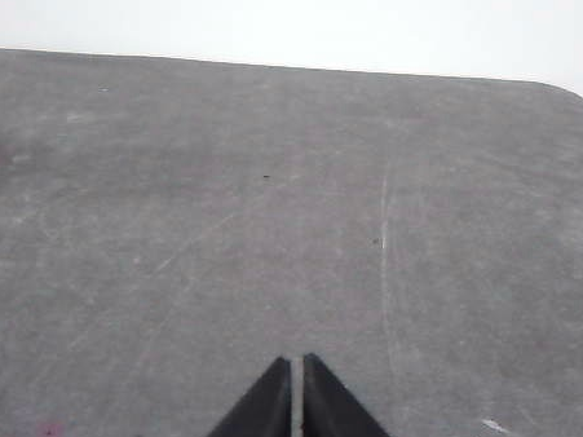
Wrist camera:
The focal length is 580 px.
camera-nearest of the spot at [429, 401] and the spot at [468, 84]	The spot at [429, 401].
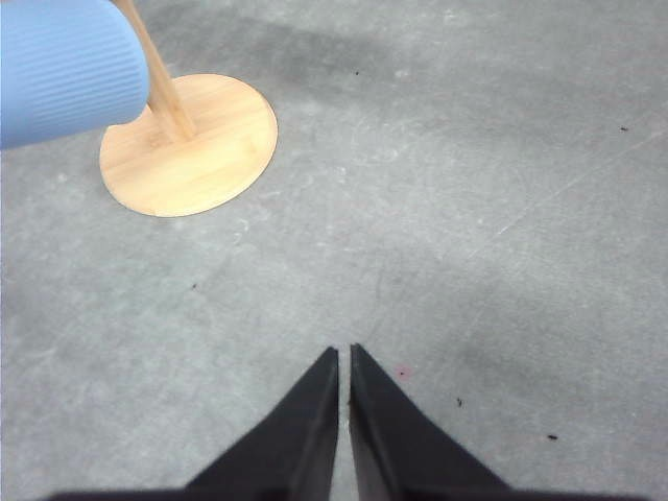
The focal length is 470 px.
camera-nearest of the spot at [597, 78] and the spot at [153, 312]	The spot at [153, 312].
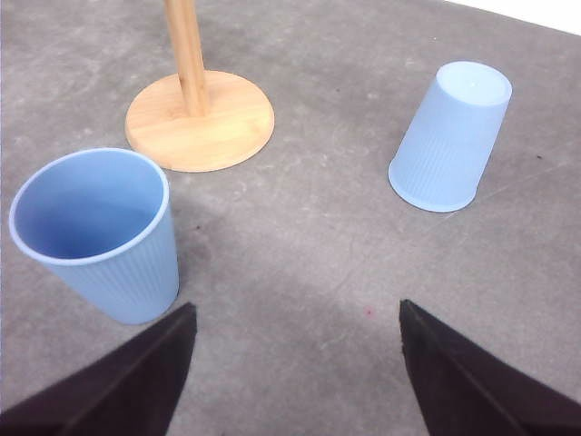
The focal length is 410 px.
camera-nearest of the spot at [181, 386] and the spot at [199, 261]	The spot at [181, 386].
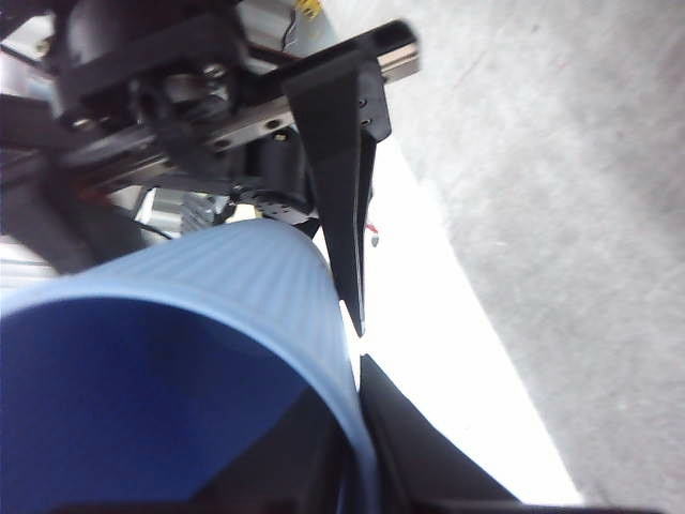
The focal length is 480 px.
camera-nearest of the spot at [576, 329] and the spot at [239, 384]	The spot at [239, 384].
